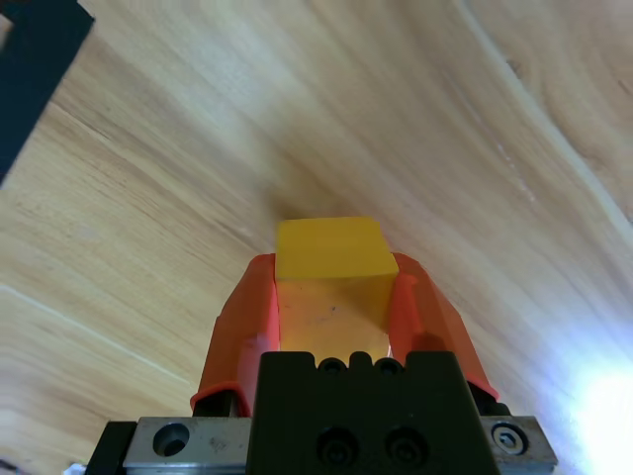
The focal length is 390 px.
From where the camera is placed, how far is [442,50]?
0.439 feet

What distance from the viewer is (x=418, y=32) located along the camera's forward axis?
5.14 inches

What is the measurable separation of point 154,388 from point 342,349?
5.31 inches

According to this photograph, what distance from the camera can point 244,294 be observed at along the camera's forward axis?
0.388 ft

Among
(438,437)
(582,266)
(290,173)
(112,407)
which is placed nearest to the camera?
(438,437)

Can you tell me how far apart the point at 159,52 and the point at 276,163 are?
2.18 inches

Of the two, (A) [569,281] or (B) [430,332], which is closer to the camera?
(B) [430,332]

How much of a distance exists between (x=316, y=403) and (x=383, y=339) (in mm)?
76

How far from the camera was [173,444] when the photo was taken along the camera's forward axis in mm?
80

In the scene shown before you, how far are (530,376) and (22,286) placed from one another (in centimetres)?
27.4

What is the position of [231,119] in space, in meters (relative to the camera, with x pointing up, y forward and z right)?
(0.047, 0.144, -0.032)

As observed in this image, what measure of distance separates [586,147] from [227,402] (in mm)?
162

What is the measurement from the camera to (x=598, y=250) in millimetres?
179

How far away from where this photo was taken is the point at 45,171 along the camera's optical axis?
153mm

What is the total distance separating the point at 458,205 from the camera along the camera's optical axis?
6.50 inches

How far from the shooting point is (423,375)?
3.04 inches

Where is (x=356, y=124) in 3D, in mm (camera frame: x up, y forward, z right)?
(46, 146, 15)

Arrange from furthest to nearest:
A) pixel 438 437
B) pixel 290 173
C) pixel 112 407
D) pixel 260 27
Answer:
pixel 112 407
pixel 290 173
pixel 260 27
pixel 438 437

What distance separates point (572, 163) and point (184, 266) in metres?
0.172

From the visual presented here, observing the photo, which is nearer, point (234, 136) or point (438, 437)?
point (438, 437)

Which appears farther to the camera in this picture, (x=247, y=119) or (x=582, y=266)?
(x=582, y=266)

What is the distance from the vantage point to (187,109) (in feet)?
0.466

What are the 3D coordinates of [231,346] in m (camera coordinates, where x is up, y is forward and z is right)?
(-0.026, 0.099, -0.022)
